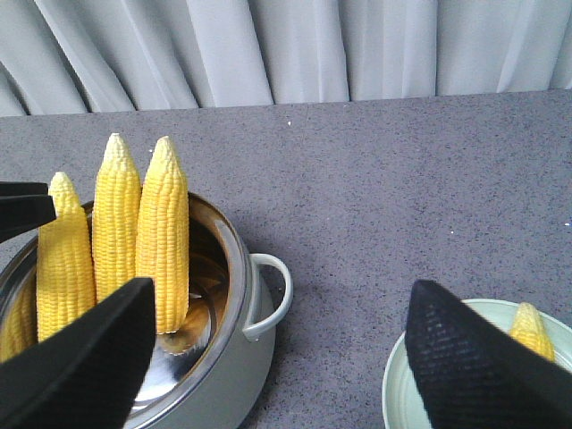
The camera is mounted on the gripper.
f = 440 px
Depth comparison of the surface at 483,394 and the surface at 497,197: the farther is the surface at 497,197.
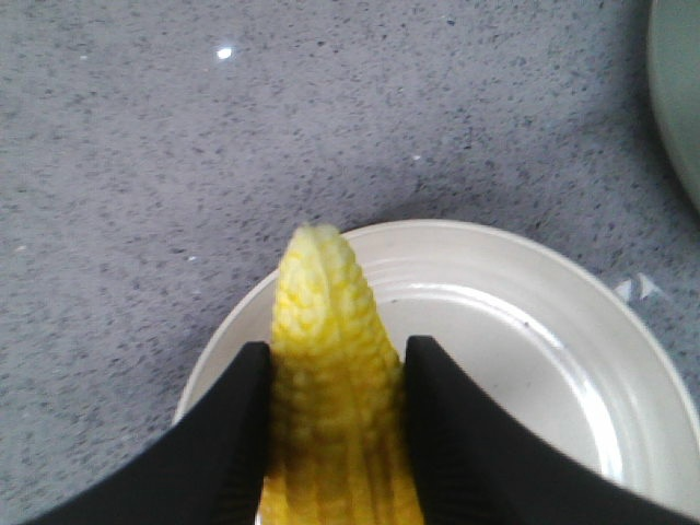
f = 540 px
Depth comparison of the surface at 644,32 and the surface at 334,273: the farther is the surface at 644,32.
